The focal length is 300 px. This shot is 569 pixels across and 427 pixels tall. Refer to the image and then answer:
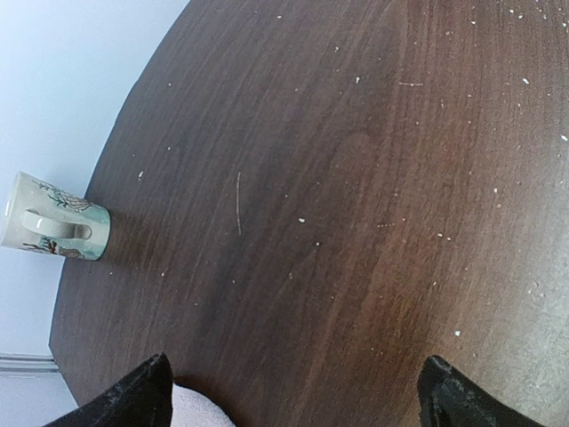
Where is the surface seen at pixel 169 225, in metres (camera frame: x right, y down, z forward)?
(-0.122, 0.003, 0.280)

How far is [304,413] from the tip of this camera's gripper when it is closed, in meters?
0.107

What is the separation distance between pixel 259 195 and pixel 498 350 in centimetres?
19.8

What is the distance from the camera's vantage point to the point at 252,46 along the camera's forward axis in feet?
0.970

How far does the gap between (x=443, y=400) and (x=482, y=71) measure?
0.211m

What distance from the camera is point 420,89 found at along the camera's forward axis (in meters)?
0.189

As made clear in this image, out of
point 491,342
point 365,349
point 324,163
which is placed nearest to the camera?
point 491,342

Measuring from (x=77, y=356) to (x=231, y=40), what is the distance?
1.587ft

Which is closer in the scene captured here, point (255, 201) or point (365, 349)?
point (365, 349)

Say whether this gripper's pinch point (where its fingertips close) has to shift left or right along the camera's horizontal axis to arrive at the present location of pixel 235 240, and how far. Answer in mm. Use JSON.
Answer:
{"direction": "left", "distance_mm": 46}

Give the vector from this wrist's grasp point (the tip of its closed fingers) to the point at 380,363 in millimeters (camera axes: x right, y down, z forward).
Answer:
(51, 30, 66)

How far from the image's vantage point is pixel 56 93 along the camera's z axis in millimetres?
334

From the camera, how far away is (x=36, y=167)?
1.127 feet

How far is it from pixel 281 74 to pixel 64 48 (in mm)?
371

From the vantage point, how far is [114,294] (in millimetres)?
305

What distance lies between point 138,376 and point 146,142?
344mm

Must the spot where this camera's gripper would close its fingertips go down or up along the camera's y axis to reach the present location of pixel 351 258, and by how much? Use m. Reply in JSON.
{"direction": "up", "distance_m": 0.031}

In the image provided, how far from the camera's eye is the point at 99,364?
0.296m

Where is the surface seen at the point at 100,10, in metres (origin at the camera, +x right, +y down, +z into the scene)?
(-0.314, -0.347, 0.333)

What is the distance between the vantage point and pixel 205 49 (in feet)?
1.137

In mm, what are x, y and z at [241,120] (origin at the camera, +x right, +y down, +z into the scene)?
(-48, -96, 267)

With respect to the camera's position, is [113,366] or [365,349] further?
[113,366]

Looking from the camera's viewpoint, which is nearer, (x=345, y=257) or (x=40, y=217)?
(x=345, y=257)

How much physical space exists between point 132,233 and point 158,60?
306 mm

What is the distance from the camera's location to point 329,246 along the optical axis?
19.4 centimetres

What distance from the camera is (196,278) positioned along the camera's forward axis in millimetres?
244

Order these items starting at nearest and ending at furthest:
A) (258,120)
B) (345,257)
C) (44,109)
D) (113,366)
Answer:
(345,257)
(258,120)
(113,366)
(44,109)
